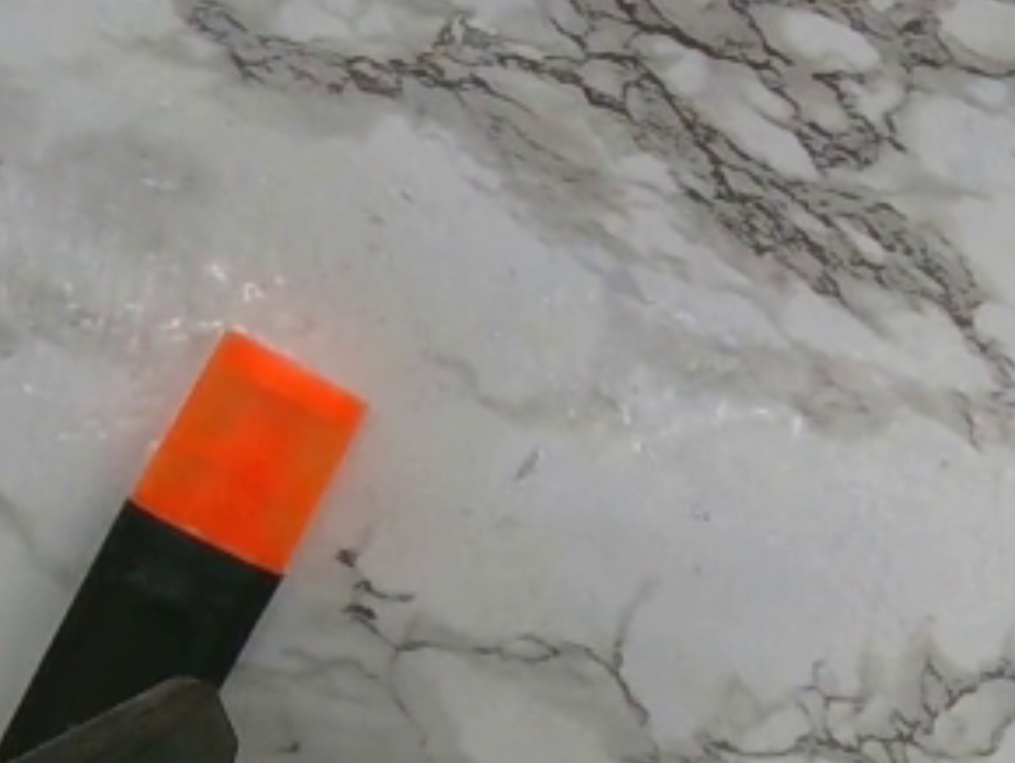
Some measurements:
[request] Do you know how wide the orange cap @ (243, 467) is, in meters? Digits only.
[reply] 0.025
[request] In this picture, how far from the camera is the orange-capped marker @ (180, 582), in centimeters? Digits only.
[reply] 21.9
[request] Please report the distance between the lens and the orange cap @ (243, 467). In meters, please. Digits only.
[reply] 0.222
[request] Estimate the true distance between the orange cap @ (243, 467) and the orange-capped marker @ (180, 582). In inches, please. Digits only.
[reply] 0.8
